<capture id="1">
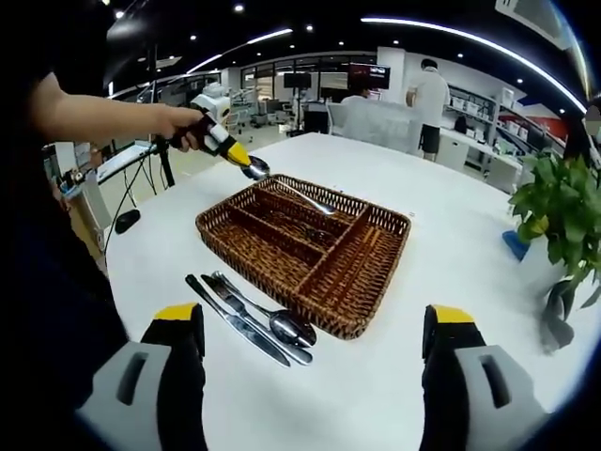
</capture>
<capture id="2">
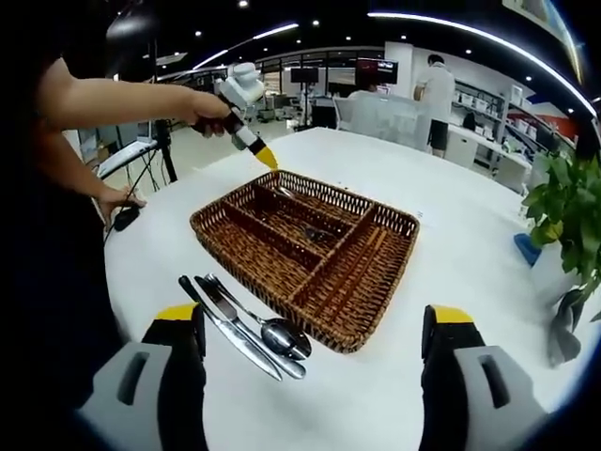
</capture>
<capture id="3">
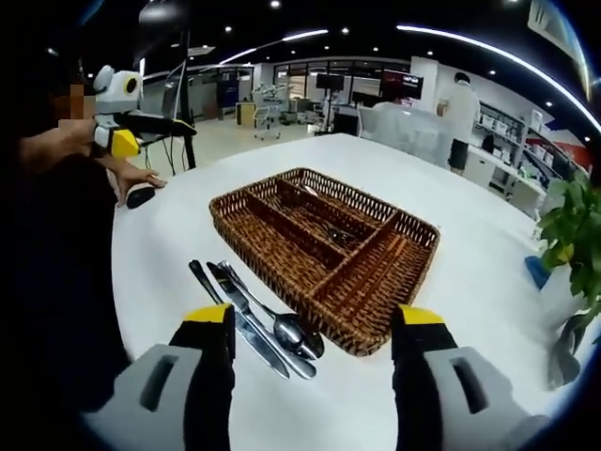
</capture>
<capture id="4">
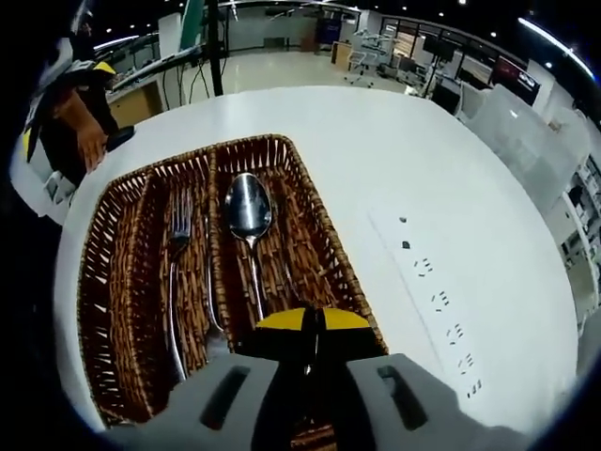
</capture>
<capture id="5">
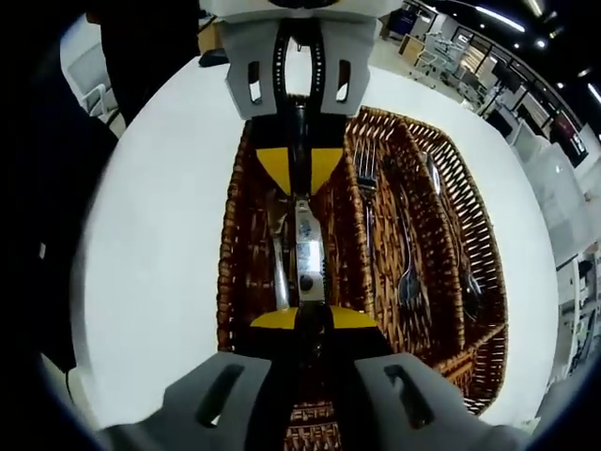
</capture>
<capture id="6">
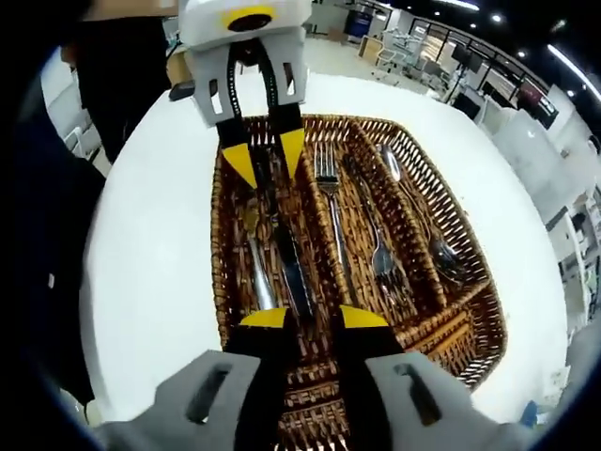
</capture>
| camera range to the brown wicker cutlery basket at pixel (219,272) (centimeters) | 12.0 |
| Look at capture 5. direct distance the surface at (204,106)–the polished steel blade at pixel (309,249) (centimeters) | 26.9 |
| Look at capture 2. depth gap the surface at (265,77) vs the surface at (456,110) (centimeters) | 181.4 |
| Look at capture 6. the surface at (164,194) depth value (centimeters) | 20.3 |
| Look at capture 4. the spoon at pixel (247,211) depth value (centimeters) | 16.7 |
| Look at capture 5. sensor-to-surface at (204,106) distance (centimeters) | 23.3 |
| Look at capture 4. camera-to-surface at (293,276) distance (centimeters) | 16.1 |
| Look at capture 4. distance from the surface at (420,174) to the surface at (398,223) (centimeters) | 11.9 |
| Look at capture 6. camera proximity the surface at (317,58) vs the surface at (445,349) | surface at (445,349) |
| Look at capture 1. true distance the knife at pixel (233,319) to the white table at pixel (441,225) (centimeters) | 51.1 |
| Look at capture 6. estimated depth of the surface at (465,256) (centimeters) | 17.8 |
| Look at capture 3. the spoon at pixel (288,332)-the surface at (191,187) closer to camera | spoon at pixel (288,332) |
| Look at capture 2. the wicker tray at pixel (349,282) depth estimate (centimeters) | 27.9 |
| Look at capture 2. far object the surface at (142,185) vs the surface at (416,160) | surface at (142,185) |
